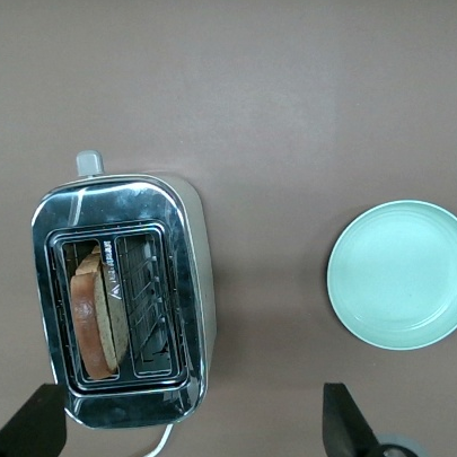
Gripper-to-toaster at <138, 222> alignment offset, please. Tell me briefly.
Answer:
You'd go 69mm left and 45mm up.
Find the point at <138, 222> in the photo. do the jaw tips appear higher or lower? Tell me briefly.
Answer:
In the photo, the jaw tips appear lower than the point at <138, 222>.
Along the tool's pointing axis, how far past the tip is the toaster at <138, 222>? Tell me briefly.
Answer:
Close to 244mm.
